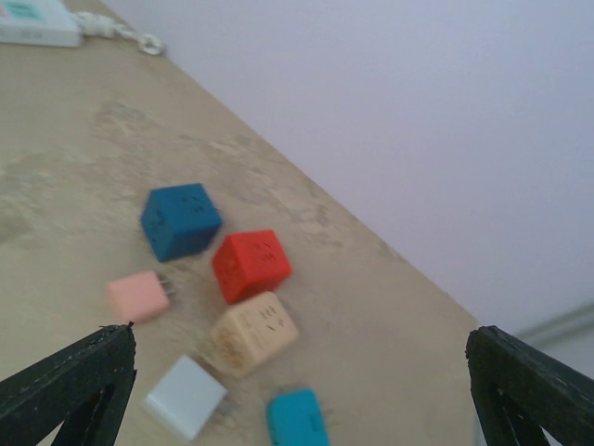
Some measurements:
> Does the beige cube seen at (252,333) measure wider than 3 cm?
A) Yes
B) No
A
> Using the blue cube seen at (179,220) as the anchor, say whether the teal block seen at (297,418) is right or left of it in the image.
A) left
B) right
B
> With the red cube seen at (251,265) as the fixed target, is the teal block seen at (297,418) moved down or up in the image?
A) down
B) up
B
> When the white block seen at (184,397) is moved to the red cube seen at (251,265), is the motion up or down in the image?
A) up
B) down
A
> Is the teal block seen at (297,418) positioned on the right or on the left of the white block seen at (184,397), as seen in the image?
A) right
B) left
A
> Considering only width, is the blue cube seen at (179,220) too wide to pass between fingers opened to 20 cm?
A) No
B) Yes
A
> The blue cube seen at (179,220) needs to end up where the red cube seen at (251,265) is; how far left/right, up/down and forward/back should it go by the camera's axes?
A) right by 7.0 cm, then up by 4.6 cm, then forward by 1.2 cm
B) left by 7.0 cm, then down by 4.6 cm, then forward by 1.2 cm
C) left by 7.0 cm, then up by 4.6 cm, then forward by 1.2 cm
D) right by 7.0 cm, then down by 4.6 cm, then forward by 1.2 cm
D
> Up or down in the image: which way must the beige cube seen at (252,333) move to reach the red cube seen at (251,265)?
A) up
B) down
A
